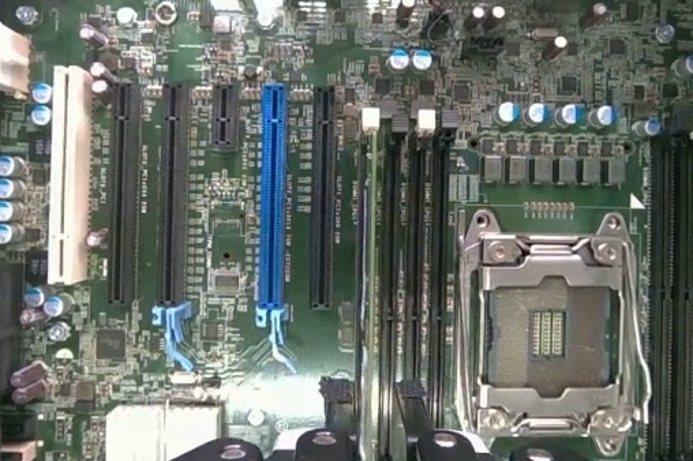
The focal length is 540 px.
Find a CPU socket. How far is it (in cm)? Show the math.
Position in the image: (549, 358)
Edges: (550, 434), (555, 235)
Span in the image = sqrt((555 - 550)**2 + (434 - 235)**2) = 199 px
Real span ~ 8.3 cm
Distance = focal length * real span / span in the image = 540 * 8.3 / 199 = 22.5 cm
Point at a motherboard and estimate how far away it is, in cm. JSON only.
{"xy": [373, 187], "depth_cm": 22.2}
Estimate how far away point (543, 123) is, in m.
0.230
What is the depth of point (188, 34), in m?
0.227
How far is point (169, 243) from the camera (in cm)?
21.8
